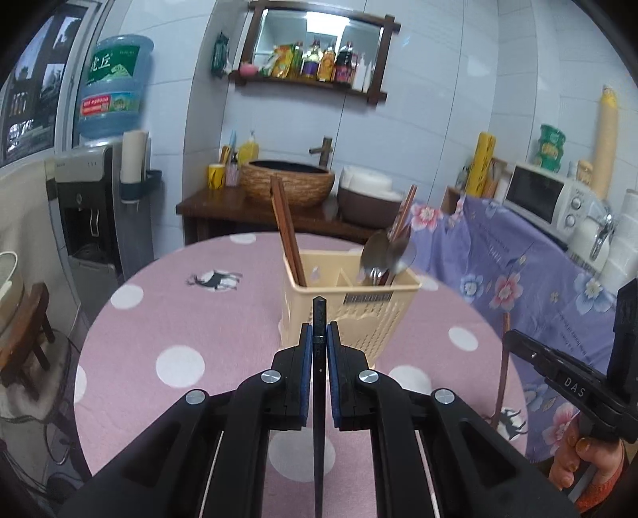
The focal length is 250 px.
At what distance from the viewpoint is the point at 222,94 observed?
2.920ft

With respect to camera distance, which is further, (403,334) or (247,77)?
(247,77)

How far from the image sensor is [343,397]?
7.0 centimetres

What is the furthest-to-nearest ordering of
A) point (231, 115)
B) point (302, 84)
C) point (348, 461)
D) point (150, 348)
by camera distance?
1. point (231, 115)
2. point (302, 84)
3. point (150, 348)
4. point (348, 461)

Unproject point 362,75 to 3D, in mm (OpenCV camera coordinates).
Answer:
(201, -894, 872)

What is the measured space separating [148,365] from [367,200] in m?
0.747

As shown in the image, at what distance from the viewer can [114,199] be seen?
56.1 cm

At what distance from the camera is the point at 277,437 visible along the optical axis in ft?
0.713

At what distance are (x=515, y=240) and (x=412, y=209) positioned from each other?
455 mm

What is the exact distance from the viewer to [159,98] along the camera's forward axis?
0.600m

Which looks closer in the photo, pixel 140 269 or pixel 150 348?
pixel 150 348

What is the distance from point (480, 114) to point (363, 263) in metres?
1.460

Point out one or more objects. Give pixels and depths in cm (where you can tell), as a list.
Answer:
- water dispenser (96, 207)
- stool (28, 339)
- cream plastic utensil basket (351, 311): 23.6 cm
- microwave (550, 195)
- woven basin (287, 181)
- black chopstick (319, 399): 10.8 cm

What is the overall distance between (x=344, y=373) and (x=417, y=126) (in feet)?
4.477

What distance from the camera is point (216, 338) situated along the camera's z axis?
1.061 feet

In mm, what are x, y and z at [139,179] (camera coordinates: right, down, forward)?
(-569, -279, 581)

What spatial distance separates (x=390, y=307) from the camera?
0.250 meters

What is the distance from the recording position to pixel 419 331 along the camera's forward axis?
41.8 cm
